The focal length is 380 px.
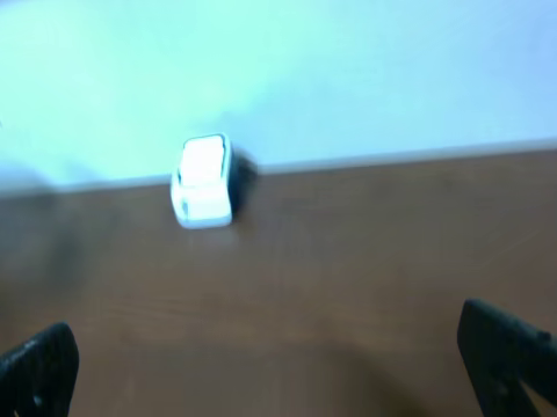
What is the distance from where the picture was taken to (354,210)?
53.3 cm

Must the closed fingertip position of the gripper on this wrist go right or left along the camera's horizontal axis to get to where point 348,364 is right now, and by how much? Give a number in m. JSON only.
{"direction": "right", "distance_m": 0.070}

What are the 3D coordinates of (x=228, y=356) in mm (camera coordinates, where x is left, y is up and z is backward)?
(51, -148, -374)

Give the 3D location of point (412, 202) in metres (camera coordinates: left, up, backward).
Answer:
(-0.182, 0.009, -0.525)

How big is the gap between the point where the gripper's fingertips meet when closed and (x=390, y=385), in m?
0.28

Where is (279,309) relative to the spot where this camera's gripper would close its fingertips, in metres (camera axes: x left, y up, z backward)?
(-0.006, -0.076, -0.317)

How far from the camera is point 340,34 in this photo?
524mm

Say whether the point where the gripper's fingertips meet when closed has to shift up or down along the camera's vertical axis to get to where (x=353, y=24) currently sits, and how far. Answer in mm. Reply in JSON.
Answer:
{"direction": "up", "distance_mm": 284}

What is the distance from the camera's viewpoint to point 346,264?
451 millimetres

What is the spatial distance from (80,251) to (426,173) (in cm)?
54.4

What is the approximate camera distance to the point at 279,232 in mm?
523

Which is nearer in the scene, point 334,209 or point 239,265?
point 239,265

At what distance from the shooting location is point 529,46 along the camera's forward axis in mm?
508

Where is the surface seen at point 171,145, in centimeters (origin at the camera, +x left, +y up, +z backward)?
(19.6, 11.5, -67.4)

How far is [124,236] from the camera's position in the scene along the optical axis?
580 mm

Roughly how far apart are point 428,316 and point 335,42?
14.97 inches

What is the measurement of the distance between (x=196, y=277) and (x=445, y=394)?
29.6 cm

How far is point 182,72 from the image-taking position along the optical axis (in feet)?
1.93

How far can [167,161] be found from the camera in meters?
0.70

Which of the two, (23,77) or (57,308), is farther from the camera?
(23,77)

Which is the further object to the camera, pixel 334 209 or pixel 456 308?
pixel 334 209

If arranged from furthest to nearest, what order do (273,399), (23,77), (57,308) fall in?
(23,77) > (57,308) > (273,399)

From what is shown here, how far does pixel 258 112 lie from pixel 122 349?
400mm

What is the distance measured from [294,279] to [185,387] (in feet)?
0.54

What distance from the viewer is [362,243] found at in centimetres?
47.4

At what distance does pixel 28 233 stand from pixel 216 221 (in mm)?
368

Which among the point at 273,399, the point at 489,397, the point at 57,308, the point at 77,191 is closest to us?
the point at 489,397
